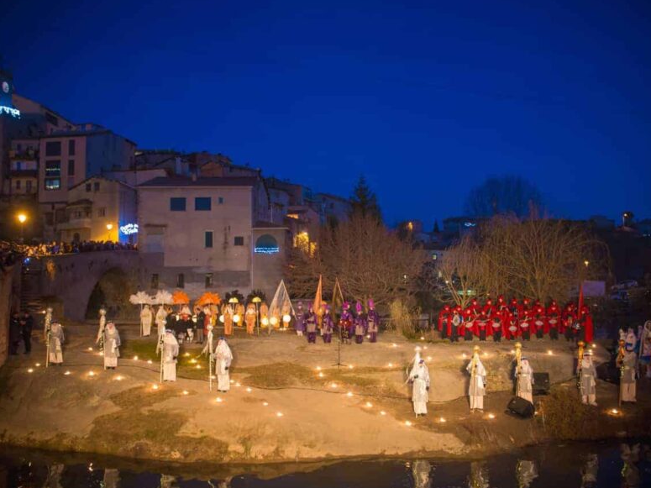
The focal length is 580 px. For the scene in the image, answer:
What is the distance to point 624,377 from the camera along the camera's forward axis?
19056mm

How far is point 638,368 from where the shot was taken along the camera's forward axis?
2194 centimetres

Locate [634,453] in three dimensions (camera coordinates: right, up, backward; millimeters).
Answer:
(9069, -6139, -16683)

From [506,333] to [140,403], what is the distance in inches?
600

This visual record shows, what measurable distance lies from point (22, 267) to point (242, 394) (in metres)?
17.9

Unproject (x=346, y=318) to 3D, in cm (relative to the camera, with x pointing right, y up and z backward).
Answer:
(90, -319, -2480)

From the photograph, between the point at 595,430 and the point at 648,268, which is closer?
the point at 595,430

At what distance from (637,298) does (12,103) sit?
6725 centimetres

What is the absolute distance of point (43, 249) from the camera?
3880 cm

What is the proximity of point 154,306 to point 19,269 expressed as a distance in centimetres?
1403

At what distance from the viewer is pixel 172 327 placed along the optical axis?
24.6 meters

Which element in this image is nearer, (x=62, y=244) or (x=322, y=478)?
(x=322, y=478)

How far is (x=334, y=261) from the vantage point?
3921 cm

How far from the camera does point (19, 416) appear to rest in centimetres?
1797

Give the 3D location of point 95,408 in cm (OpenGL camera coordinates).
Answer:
(-688, -493, -1768)

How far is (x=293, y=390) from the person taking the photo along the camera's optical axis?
62.7 ft

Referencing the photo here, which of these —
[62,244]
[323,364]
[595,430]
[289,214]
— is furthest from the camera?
[289,214]

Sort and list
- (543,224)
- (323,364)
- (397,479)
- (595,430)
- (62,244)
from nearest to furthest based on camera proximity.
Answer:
(397,479) → (595,430) → (323,364) → (543,224) → (62,244)

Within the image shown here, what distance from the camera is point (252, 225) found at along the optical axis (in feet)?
151

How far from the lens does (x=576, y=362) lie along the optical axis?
71.6 ft

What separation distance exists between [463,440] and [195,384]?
8681 millimetres

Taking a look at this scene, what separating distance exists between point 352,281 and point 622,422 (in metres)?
19.8

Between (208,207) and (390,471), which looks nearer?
(390,471)
